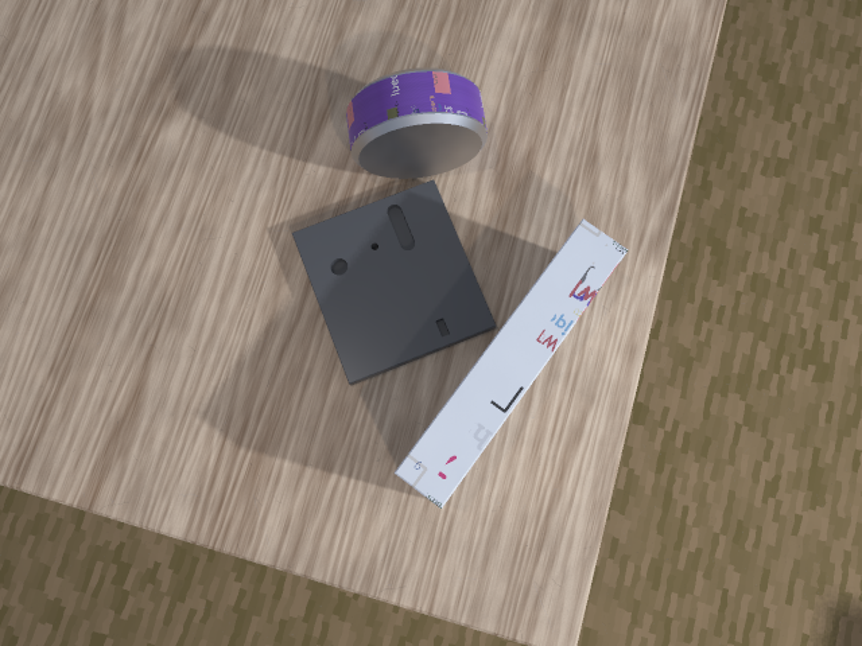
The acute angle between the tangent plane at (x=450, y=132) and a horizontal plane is 90°.
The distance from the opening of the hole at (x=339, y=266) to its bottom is 0.3 inches.
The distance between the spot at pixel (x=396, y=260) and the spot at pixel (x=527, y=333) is 4.4 inches.
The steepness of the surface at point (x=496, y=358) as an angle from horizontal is 0°.
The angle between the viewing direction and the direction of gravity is 11°.
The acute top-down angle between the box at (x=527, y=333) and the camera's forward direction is 36°.
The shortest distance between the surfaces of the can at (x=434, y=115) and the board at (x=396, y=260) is 0.2 inches.
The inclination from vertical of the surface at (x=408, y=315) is 90°.
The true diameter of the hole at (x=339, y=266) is 0.4 inches.
